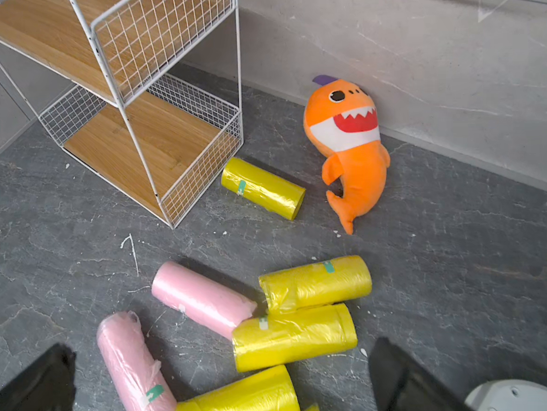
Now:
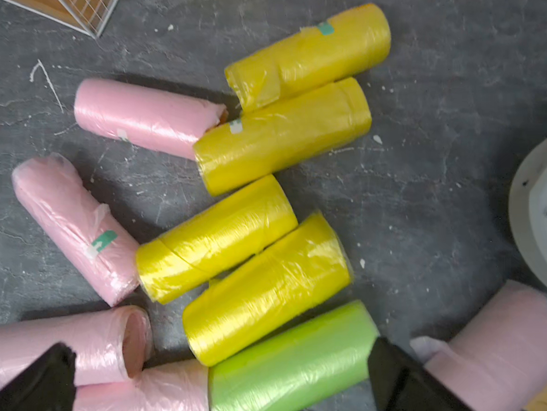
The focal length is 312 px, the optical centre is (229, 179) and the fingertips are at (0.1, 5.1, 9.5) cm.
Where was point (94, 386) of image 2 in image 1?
out of view
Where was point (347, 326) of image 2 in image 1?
out of view
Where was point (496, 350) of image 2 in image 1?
out of view
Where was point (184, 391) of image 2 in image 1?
out of view
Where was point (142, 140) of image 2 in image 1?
[195, 315]
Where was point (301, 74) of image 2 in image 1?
[311, 295]
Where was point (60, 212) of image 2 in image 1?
[128, 361]
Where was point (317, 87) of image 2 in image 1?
[321, 305]
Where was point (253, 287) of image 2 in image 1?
out of view
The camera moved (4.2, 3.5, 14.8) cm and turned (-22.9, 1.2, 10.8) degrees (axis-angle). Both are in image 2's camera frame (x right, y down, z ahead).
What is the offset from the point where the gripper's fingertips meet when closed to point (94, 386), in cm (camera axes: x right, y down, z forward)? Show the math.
Match in image 1: out of view, so can't triangulate
Depth ≈ 25.2 cm
Right of the camera ≈ -10.9 cm
Down from the camera ≈ 15.6 cm
From the fingertips = (right, down, depth) − fingertips = (-10.9, 15.6, 25.2) − (0.1, 5.1, 9.5) = (-11.0, 10.5, 15.7) cm
If I closed now, would that point be between the fingertips? no
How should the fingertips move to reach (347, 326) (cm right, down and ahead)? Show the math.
Match in image 1: out of view, so can't triangulate
Depth ≈ 23.0 cm
Right of the camera ≈ 8.7 cm
Down from the camera ≈ 10.1 cm
From the fingertips = (right, down, depth) − fingertips = (8.7, 10.1, 23.0) − (0.1, 5.1, 9.5) = (8.6, 5.0, 13.5) cm
If I closed now, would that point be between the fingertips? no
